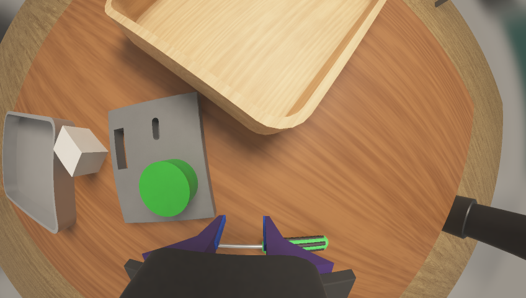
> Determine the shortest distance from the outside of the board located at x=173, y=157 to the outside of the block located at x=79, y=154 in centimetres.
1.4
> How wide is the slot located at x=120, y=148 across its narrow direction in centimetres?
1.1
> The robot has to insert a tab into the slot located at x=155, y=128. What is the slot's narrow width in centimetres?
0.6
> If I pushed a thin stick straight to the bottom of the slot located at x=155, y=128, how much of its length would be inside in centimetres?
1.3
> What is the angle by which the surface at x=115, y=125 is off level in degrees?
0
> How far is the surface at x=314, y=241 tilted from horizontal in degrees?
50
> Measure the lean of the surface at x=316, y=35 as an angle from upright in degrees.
90
